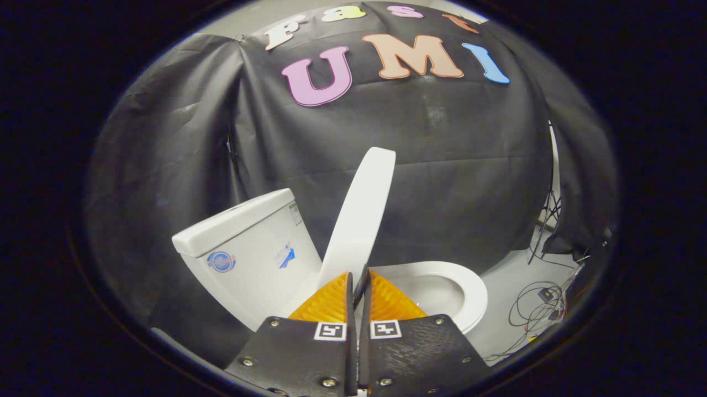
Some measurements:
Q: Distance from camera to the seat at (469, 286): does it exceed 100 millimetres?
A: Yes.
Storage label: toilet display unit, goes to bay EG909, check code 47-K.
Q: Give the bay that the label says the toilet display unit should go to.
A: The toilet display unit should go to bay EG909.
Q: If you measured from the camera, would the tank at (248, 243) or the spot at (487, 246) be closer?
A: tank at (248, 243)
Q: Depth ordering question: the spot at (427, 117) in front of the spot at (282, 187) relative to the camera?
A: Yes.
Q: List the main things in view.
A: A white toilet, a black cloth backdrop, colorful letters, some cables on the floor and a gripper with orange fingers are in view.
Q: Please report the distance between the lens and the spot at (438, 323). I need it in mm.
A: 63
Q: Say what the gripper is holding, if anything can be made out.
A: Nothing can clearly be made out in the gripper's grasp.
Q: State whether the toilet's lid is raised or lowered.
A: raised
